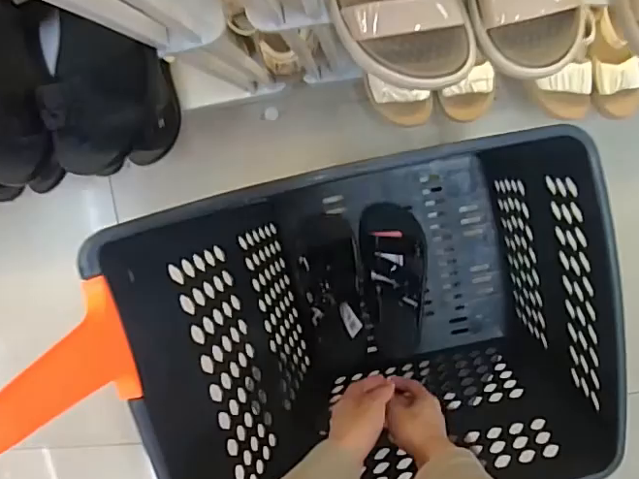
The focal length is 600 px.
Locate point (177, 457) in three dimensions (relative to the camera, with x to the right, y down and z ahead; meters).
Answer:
(-0.122, 0.185, 0.479)

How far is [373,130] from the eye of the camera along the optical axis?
1.060 metres

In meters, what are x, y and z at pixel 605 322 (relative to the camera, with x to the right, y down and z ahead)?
(0.296, 0.076, 0.566)

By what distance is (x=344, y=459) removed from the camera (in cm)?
50.2

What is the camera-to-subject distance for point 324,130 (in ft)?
3.463

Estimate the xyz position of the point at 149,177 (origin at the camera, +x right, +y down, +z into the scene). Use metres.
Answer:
(-0.311, -0.120, 1.076)

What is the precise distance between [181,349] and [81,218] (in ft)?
2.273

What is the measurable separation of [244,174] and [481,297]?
0.465 m

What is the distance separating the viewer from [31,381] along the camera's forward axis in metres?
0.356

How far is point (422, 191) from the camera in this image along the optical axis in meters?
0.968

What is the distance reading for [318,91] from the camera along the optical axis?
102.6cm

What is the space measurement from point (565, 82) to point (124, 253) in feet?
2.156

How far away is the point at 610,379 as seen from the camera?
57.1 cm

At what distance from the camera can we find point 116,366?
1.462 feet

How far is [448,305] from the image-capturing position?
98.0 cm
